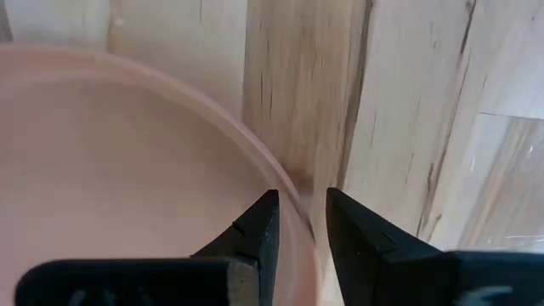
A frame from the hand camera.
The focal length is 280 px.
distance camera the point at (311, 83)
Tell me briefly.
Somewhere near 4.1 inches.
From where this photo was taken, how far away is the point at (466, 92)? Tell me briefly.
Depth: 4.0 inches.
Could you estimate how far the point at (451, 150) is from the camera? Tell me briefly.
About 4.3 inches.
What's the distance from my viewpoint to the point at (323, 161)? Tell me briefly.
Estimated at 4.5 inches.
Please tell me the depth of the point at (512, 166) as seen from the camera. Answer in a sentence.
It's roughly 4.3 inches from the lens.
Depth reading at the point at (490, 230)? Tell me briefly.
About 4.7 inches.
Tell me the distance from the camera to the point at (348, 24). Answer in a sentence.
The point at (348, 24) sits about 3.7 inches away.
